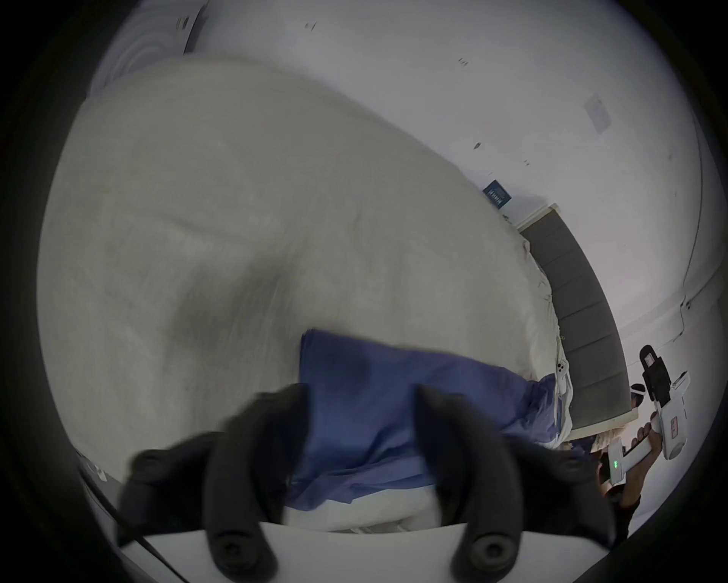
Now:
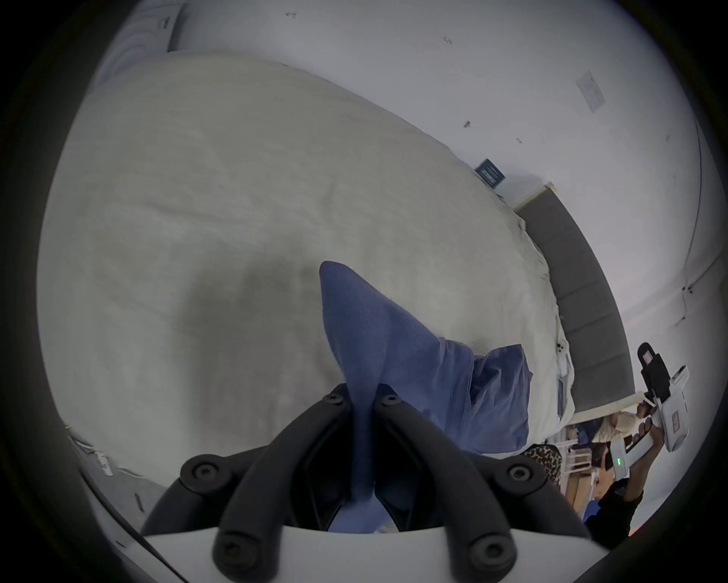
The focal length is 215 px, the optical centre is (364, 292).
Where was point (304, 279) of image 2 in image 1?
[336, 309]
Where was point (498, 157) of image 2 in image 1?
[506, 178]
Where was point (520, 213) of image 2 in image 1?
[524, 234]
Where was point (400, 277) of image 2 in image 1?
[422, 305]
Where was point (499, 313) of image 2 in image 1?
[507, 337]
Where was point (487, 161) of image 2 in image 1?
[495, 182]
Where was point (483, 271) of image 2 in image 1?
[493, 296]
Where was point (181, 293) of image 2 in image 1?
[208, 320]
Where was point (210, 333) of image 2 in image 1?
[241, 365]
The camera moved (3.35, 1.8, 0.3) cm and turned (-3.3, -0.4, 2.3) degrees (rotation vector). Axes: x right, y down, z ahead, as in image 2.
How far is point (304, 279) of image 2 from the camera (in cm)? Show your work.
Same point in image 1: (336, 309)
Lens distortion: small
With the camera's turn undone = (336, 309) rotated by (3.3, 0.4, -2.3) degrees = (338, 298)
Parallax in x = 338 − 304 = 34 px
Pixels from centre = 338 − 364 = -26 px
Depth = (focal length × move right − pixels from centre × move ahead) ÷ parallax = (215 × 3.35 − (-26) × 0.3) ÷ 34 = (720.25 − (-7.8)) ÷ 34 = 728.05 ÷ 34 = 21.4 cm
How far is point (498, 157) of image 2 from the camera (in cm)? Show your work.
Same point in image 1: (506, 178)
Lens distortion: too large to triangulate
Depth ≈ 87.3 cm
